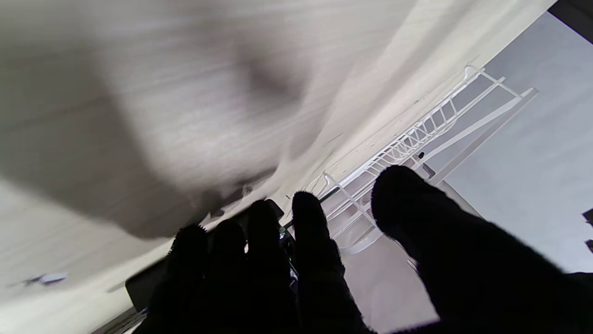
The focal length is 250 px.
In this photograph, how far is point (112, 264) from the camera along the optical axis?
11.8cm

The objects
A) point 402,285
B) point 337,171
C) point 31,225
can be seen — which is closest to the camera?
point 31,225

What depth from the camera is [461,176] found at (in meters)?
1.034

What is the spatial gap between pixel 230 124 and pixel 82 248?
0.069m

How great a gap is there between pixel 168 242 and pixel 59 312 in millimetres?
60

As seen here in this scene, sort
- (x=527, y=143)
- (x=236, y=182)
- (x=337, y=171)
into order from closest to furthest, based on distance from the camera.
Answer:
(x=236, y=182) → (x=337, y=171) → (x=527, y=143)

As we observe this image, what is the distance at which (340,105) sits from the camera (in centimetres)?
14.8

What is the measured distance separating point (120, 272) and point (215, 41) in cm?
13.8

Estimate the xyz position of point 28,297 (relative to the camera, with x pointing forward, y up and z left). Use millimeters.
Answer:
(92, -49, 96)

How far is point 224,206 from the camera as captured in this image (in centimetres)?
16.4

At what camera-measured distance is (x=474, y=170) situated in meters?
0.998

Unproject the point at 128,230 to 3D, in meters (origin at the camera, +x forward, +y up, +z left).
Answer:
(0.101, -0.026, 0.063)

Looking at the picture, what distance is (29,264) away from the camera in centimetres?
7.6

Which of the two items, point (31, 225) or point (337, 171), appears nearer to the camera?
point (31, 225)

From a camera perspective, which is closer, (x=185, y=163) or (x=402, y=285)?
(x=185, y=163)

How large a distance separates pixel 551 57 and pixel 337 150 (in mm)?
955

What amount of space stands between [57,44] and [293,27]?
0.051 metres

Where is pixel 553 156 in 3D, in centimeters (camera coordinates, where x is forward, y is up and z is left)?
(82.6, 3.3, -89.0)

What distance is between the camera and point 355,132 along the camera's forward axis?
25.7 cm

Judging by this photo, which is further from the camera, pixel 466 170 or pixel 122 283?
pixel 466 170

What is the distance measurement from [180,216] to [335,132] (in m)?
0.125

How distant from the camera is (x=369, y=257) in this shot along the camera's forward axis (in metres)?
0.760

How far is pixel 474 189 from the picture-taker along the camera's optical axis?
101.5 centimetres
